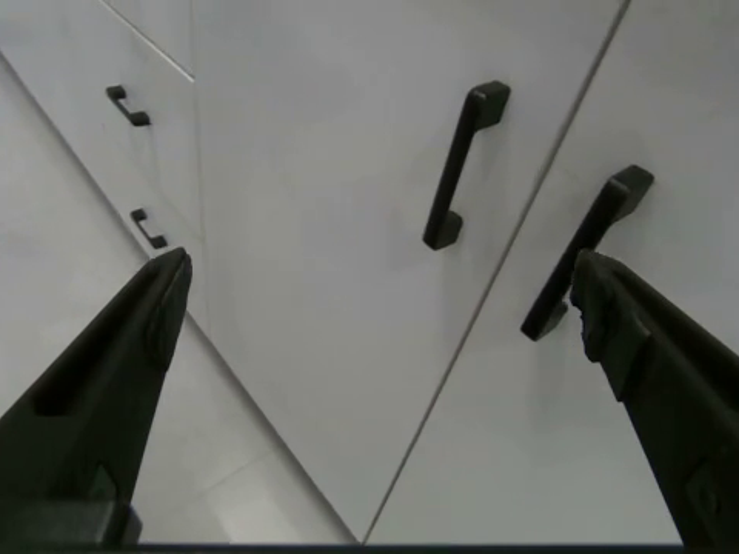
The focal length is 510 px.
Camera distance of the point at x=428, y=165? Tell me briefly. The point at x=428, y=165 sits about 30.2 centimetres away.
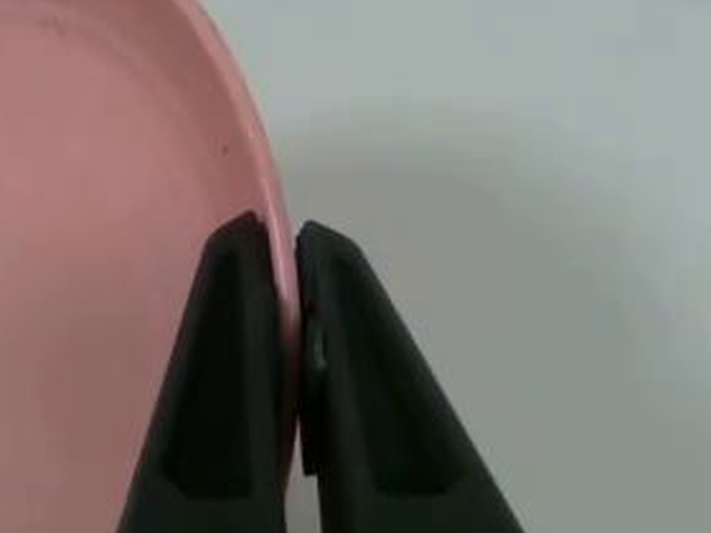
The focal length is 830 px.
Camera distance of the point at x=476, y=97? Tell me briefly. The point at x=476, y=97 sits about 26.3 centimetres away.
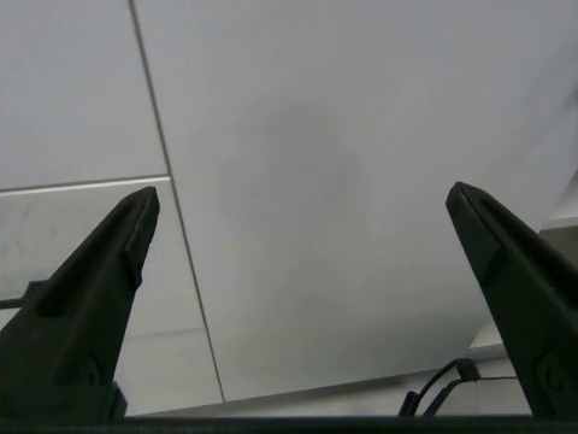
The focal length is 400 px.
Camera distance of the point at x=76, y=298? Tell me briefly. The point at x=76, y=298 sits about 8.6 centimetres away.
